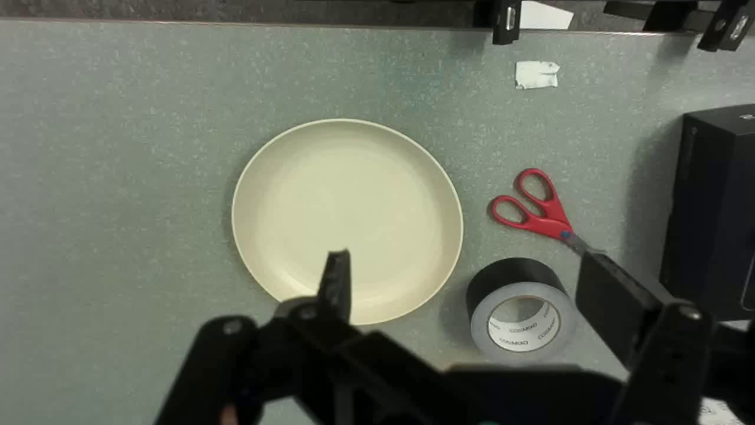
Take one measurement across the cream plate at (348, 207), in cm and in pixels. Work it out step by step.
Actual size ~ 25.5 cm
Edge pixels: (237, 184), (460, 253)
Size in pixels = sqrt((460 - 237)**2 + (253 - 184)**2) = 233 px
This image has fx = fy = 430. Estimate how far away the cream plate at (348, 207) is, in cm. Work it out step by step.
Distance = focal length * actual size / size in pixels = 430 * 25.5 / 233 = 47.1 cm
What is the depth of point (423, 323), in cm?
56.6
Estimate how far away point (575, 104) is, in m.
0.433
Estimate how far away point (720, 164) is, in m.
0.393
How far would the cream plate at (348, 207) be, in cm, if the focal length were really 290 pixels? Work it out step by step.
Distance = focal length * actual size / size in pixels = 290 * 25.5 / 233 = 31.7 cm
